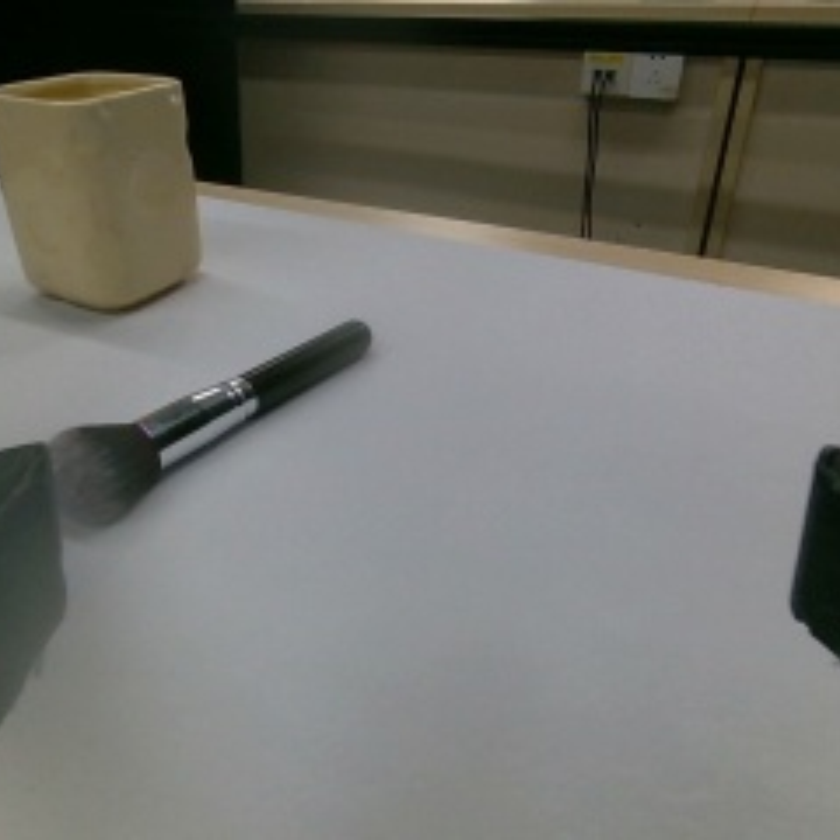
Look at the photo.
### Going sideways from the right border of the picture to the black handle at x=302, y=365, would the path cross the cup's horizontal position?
no

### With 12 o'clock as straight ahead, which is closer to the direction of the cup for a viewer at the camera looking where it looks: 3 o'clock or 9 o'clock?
9 o'clock

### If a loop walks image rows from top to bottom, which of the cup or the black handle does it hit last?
the black handle

